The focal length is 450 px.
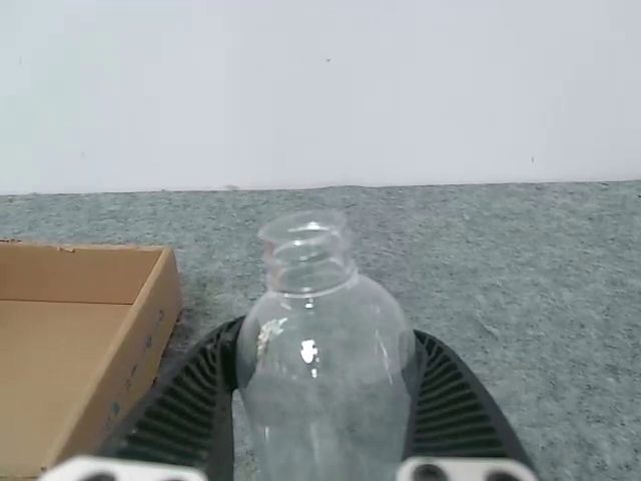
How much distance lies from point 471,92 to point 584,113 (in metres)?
0.13

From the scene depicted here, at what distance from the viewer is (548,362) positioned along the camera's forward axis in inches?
11.69

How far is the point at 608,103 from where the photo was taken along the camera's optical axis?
47.0 cm

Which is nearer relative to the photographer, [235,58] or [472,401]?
[472,401]

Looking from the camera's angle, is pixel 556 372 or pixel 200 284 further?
pixel 200 284

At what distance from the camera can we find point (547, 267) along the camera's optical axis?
382 millimetres

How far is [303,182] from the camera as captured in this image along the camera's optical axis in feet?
1.61

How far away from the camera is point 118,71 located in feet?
1.36

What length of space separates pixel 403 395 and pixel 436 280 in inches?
10.26

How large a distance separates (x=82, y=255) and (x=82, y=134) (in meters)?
0.19

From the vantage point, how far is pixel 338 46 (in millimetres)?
419

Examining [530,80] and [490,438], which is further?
[530,80]

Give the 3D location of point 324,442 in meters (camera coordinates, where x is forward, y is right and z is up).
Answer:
(0.113, -0.002, -0.050)

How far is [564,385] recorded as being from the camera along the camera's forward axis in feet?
0.93

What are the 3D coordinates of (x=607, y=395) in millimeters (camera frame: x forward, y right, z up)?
(277, 169, -94)

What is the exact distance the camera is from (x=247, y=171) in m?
0.48

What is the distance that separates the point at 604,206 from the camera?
467mm

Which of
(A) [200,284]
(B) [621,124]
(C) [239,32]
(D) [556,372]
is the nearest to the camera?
(D) [556,372]

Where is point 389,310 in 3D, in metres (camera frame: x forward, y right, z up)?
(0.119, 0.015, -0.018)

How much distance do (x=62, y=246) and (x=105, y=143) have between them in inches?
6.91

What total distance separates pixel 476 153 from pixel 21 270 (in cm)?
42.5

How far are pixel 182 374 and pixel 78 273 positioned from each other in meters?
0.26

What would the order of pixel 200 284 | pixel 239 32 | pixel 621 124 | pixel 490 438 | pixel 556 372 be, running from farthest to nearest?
1. pixel 621 124
2. pixel 239 32
3. pixel 200 284
4. pixel 556 372
5. pixel 490 438
